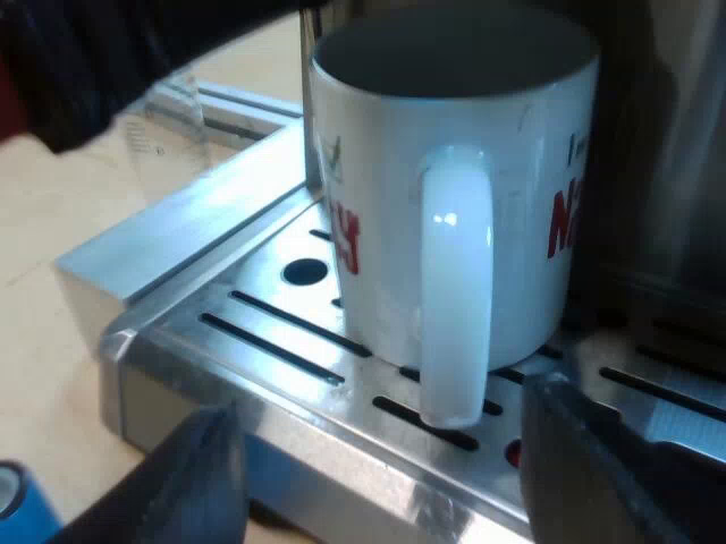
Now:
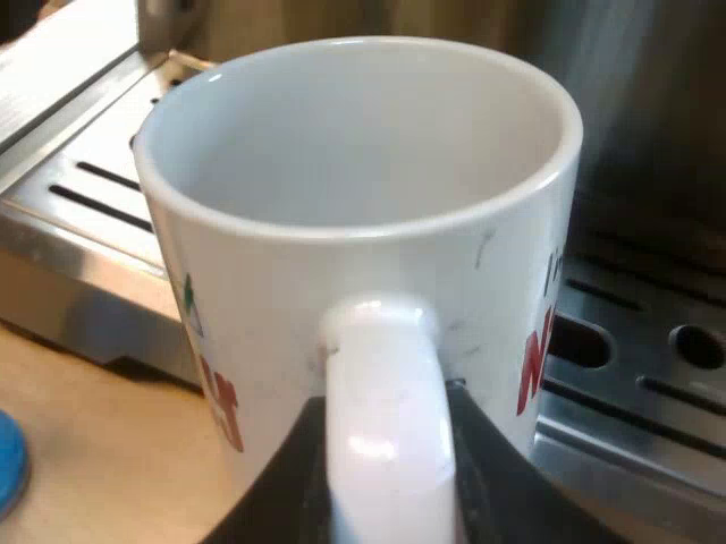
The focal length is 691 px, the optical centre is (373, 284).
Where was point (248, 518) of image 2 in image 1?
on the gripper
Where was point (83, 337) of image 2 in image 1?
hidden
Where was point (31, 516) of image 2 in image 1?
out of view
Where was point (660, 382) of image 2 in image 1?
out of view
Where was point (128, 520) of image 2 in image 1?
out of view
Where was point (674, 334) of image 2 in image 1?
out of view
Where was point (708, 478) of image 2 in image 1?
out of view
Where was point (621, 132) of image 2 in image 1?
out of view
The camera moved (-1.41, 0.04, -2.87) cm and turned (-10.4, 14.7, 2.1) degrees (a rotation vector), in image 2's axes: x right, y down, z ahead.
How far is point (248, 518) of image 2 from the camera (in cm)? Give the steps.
In image 1: it moves with the camera, so can't triangulate
Estimated depth ~ 7.3 cm
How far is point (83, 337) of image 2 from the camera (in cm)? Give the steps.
In image 1: hidden, so can't triangulate
Estimated depth ~ 25.1 cm
